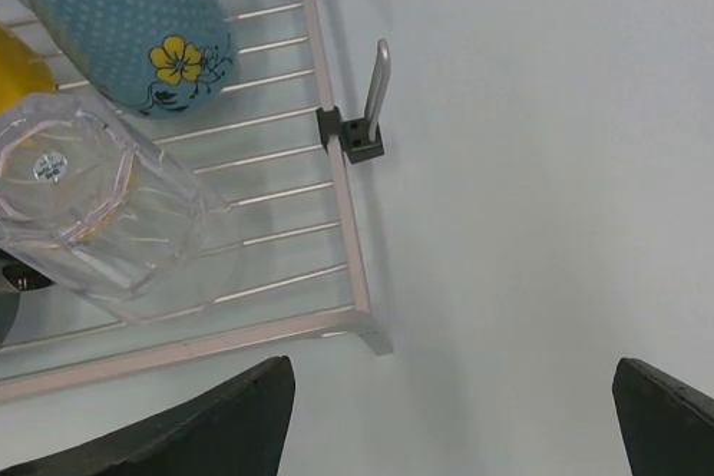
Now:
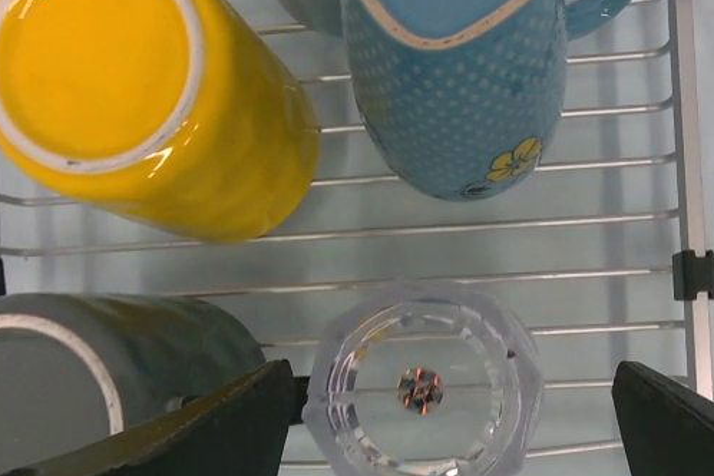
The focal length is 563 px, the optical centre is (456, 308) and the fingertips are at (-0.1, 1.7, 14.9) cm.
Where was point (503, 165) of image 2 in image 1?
[165, 63]
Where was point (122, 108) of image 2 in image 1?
out of view
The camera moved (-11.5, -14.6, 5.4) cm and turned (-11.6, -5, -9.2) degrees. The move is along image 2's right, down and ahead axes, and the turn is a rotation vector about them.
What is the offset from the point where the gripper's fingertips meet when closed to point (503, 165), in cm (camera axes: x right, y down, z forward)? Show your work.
Match in image 1: (165, 63)
Lens distortion: small
Without the rotation = (165, 63) rotated by (11.6, 5, 9.2) degrees = (248, -120)
Parallax in y = -120 - 165 = -285 px
Pixels from centre = -120 - 308 = -428 px
Depth = (focal length × move down - pixels from centre × move ahead) / parallax = (563 × (-14.6) - (-428) × 5.4) / (-285) = (-8219.8 - (-2311.2)) / (-285) = -5908.6 / (-285) = 20.7 cm
Right of the camera = (x - centre x) × depth / focal length = (503 - 456) × 20.7 / 563 = 1.7 cm
Down from the camera = (y - centre y) × depth / focal length = (165 - 308) × 20.7 / 563 = -5.3 cm
From the fingertips = (right, down, depth) - fingertips = (1.7, -5.3, 20.7) - (-0.1, 1.7, 14.9) = (1.8, -7.0, 5.8) cm
Would the fingertips close on that exact spot? no
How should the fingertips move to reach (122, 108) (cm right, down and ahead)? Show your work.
Match in image 1: out of view, so can't triangulate
Depth by eye ≈ 16.5 cm
Right of the camera ≈ -9.9 cm
Down from the camera ≈ -6.0 cm
From the fingertips = (right, down, depth) - fingertips = (-9.9, -6.0, 16.5) - (-0.1, 1.7, 14.9) = (-9.8, -7.7, 1.6) cm
Would the fingertips close on that exact spot? no
